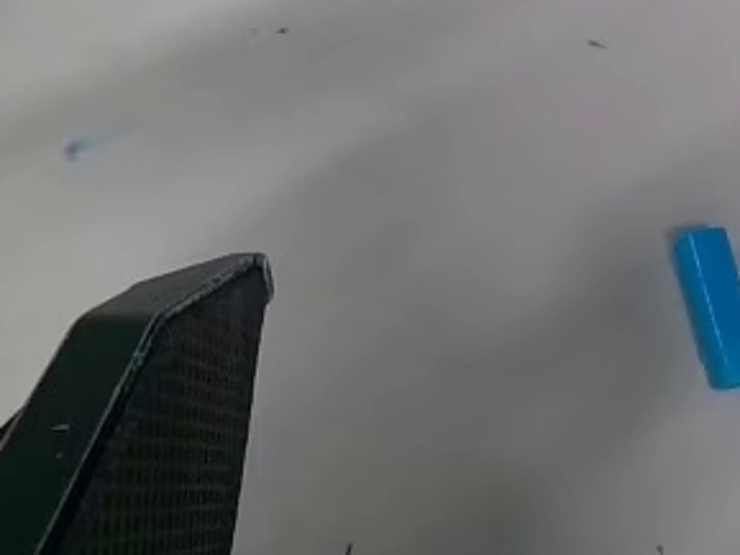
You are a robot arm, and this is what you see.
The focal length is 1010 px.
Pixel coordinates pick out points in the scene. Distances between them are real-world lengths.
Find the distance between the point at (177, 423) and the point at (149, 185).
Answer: ~12.2 centimetres.
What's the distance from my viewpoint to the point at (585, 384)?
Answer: ~18.5 centimetres.
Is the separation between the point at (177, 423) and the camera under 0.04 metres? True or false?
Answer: False.
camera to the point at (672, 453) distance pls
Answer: ~17.9 centimetres.
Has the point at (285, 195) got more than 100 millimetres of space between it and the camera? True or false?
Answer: True.
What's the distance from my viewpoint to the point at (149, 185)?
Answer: ~19.4 centimetres.
